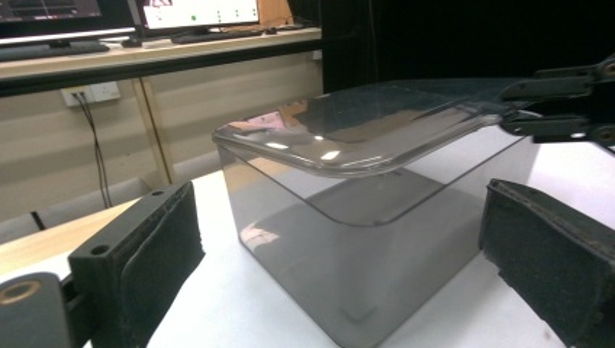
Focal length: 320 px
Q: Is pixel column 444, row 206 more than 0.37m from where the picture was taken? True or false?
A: false
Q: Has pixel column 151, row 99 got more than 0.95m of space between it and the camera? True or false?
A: true
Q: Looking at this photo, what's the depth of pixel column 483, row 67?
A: 1.21m
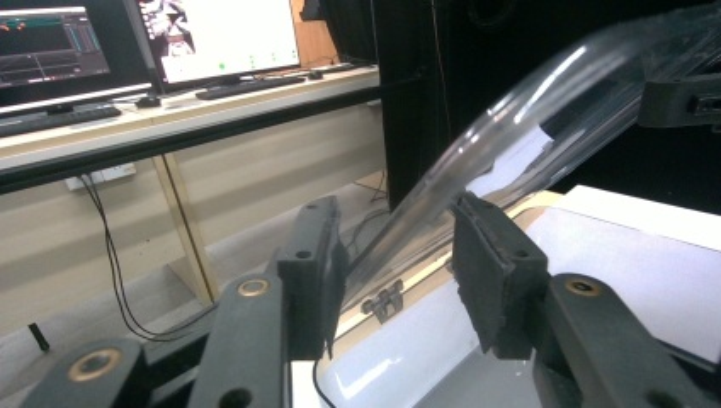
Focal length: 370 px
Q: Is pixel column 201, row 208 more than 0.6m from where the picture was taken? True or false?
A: true
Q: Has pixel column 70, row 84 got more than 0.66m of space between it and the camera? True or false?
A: true
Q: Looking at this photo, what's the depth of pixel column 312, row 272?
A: 0.07m
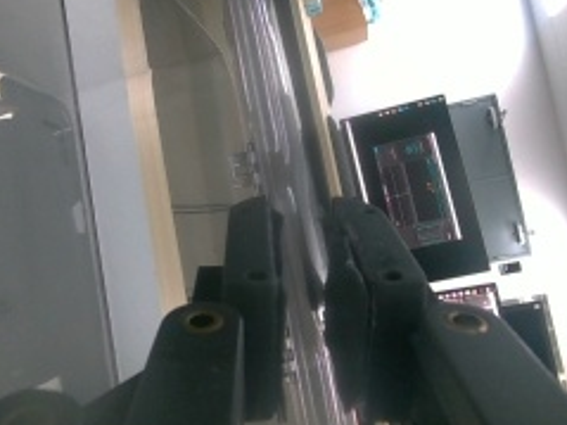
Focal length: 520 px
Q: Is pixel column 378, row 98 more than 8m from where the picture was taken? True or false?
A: false
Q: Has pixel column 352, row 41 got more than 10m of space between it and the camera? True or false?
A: false
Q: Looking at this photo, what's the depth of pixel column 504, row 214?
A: 4.02m
